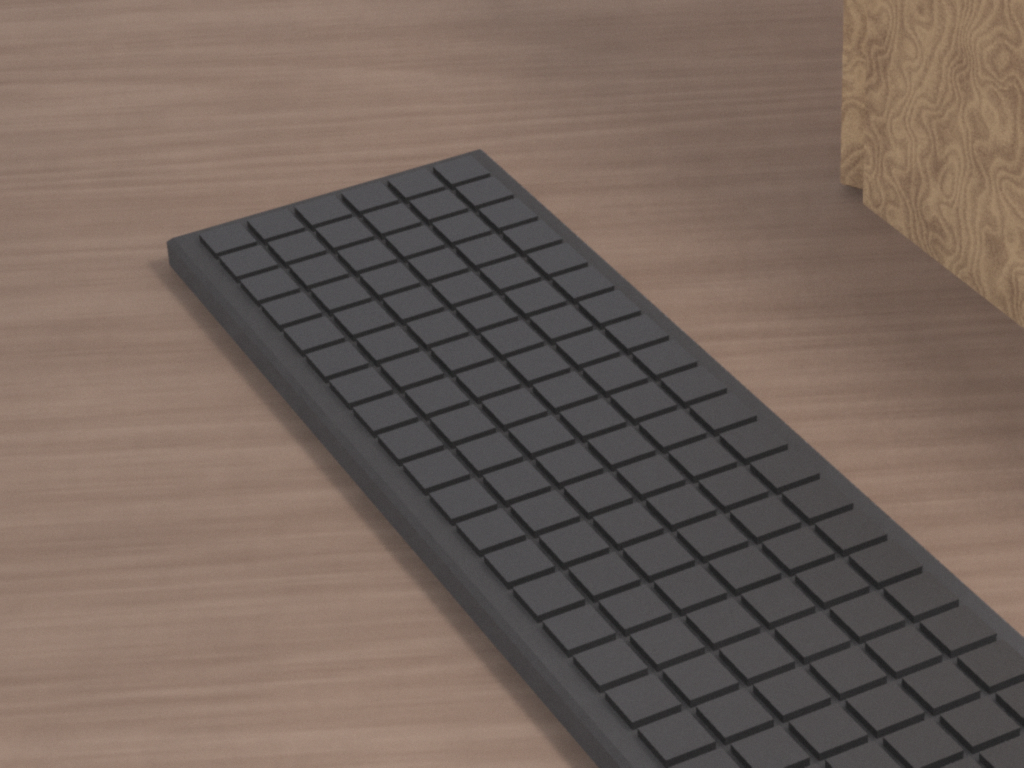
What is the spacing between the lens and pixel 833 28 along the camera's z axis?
4.015 feet

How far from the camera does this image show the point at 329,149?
3.791 feet

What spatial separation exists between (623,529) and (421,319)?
0.469ft

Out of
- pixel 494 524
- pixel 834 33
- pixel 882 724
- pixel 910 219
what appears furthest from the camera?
pixel 834 33

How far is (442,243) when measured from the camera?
1057mm

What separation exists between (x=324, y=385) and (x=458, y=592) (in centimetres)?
11.7

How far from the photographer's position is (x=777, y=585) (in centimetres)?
88.0

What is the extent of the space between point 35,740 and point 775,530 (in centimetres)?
23.2

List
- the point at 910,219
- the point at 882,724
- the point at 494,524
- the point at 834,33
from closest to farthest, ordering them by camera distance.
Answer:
the point at 882,724 < the point at 494,524 < the point at 910,219 < the point at 834,33

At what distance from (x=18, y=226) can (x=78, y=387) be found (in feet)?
0.39

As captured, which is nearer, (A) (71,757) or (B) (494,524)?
(A) (71,757)

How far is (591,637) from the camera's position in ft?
2.83

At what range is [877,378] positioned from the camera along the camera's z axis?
1.00 m

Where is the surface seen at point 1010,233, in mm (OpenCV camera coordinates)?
(172, -52, 1014)

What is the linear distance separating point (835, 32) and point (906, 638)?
42.6 centimetres

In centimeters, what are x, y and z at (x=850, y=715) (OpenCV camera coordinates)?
(9.6, 9.4, 83.2)

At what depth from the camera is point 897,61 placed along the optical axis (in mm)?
1049

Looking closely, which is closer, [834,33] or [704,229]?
[704,229]

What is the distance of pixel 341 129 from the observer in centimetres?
116.9

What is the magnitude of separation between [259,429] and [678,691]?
213 mm

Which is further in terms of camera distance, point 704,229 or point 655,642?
point 704,229

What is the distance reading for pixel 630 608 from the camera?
0.87m

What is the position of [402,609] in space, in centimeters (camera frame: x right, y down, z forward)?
(-3.4, 6.9, 90.6)
